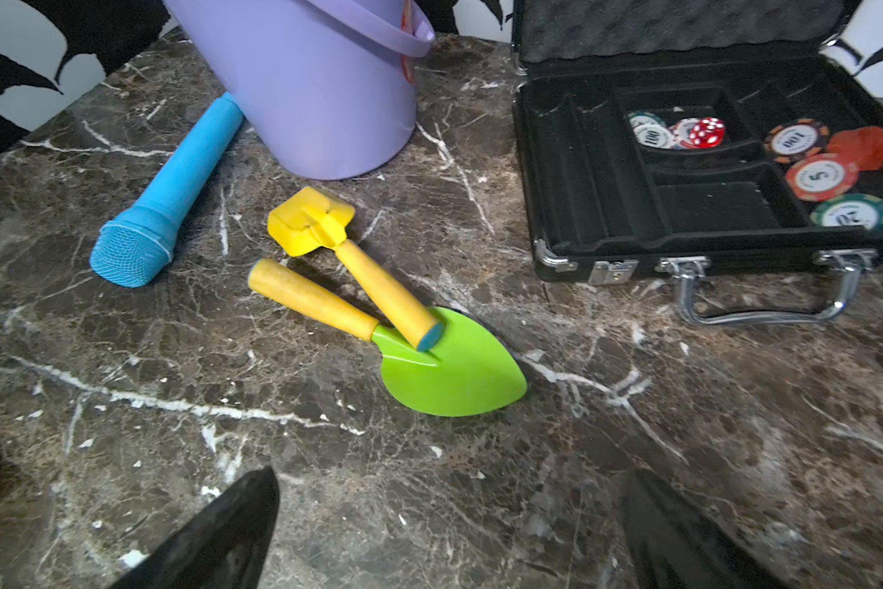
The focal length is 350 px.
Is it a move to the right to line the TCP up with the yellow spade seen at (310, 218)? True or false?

false

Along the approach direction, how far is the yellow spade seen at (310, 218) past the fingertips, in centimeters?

22.4

